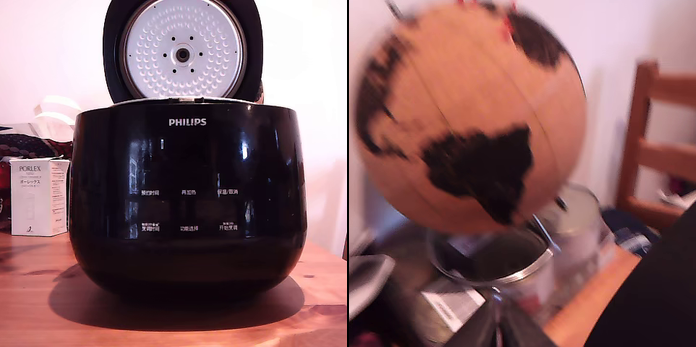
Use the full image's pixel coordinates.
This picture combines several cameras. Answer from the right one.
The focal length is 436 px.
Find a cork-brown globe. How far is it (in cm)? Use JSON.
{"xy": [468, 114], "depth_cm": 34.8}
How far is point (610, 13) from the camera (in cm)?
73.2
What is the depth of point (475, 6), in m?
0.370
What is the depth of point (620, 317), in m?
0.179
